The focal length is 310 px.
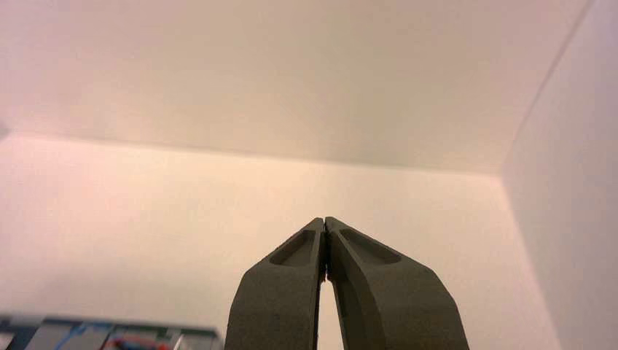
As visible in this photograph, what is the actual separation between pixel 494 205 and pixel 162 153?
687 mm

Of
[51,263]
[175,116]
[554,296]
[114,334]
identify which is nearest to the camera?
[114,334]

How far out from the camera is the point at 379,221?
1.784 feet

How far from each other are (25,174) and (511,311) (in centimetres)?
93.1

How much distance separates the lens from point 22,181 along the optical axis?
0.642 metres

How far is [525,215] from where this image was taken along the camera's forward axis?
19.95 inches

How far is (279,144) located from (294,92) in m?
0.128

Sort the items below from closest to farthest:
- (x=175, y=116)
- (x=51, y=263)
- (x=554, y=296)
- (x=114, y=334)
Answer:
(x=114, y=334)
(x=554, y=296)
(x=51, y=263)
(x=175, y=116)

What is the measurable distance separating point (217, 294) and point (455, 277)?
1.167 feet

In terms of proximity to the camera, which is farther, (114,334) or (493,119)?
(493,119)

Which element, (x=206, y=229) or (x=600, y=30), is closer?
(x=600, y=30)

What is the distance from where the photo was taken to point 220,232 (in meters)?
0.535

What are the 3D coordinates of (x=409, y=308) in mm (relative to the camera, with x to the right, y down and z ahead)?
(24, 30, 70)

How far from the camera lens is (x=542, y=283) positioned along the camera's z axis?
1.475 feet

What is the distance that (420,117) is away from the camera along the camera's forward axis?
55.1 centimetres

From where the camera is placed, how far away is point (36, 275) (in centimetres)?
48.3

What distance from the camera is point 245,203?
22.82 inches

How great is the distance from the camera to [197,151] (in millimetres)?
692

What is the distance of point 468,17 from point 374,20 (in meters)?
0.128

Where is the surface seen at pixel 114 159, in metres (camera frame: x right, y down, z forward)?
(-0.422, -0.039, 0.684)

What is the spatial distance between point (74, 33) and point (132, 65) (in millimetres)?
102

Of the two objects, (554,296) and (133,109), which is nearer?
(554,296)

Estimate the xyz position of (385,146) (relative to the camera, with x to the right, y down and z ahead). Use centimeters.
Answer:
(16.0, -6.0, 60.7)
